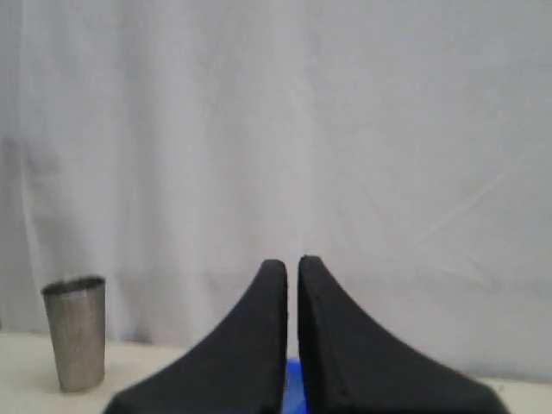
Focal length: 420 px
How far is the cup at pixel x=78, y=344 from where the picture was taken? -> 0.65 m
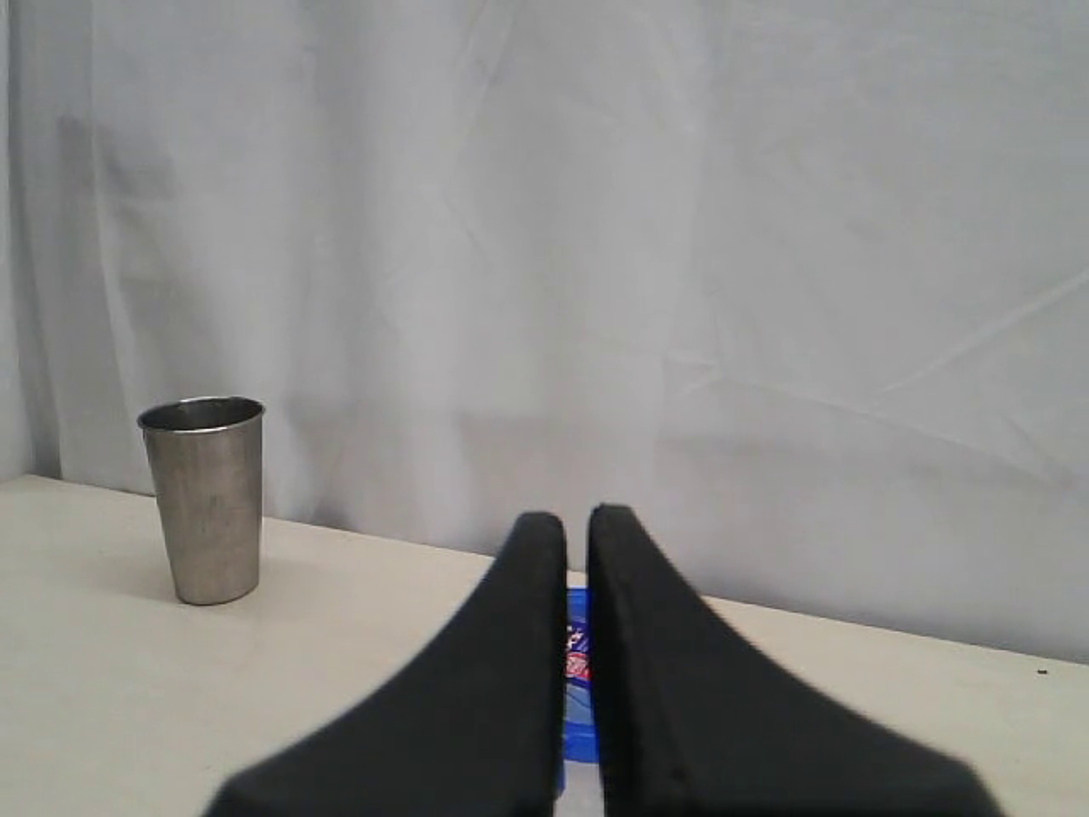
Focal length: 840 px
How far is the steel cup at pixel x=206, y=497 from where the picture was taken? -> 0.65 m
